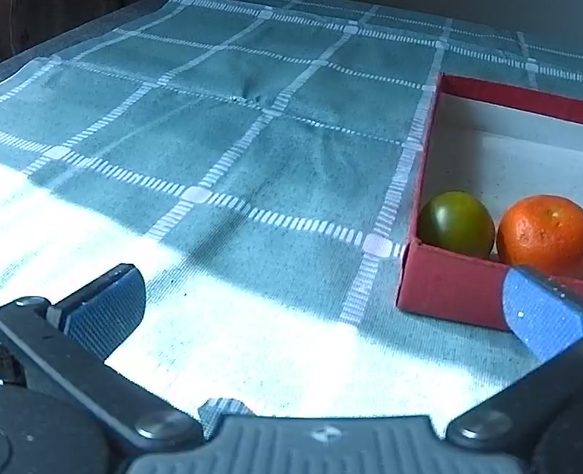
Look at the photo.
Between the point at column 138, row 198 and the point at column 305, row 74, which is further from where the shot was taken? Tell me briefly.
The point at column 305, row 74 lies farther out.
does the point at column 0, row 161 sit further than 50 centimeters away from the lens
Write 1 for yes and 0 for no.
0
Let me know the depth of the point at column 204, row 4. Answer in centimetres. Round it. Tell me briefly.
Roughly 53 centimeters.
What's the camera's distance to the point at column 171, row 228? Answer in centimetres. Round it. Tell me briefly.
It's about 24 centimeters away.
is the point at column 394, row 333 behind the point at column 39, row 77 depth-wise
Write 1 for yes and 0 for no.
0
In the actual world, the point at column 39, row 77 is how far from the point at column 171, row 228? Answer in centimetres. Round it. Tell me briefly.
It's about 21 centimeters.
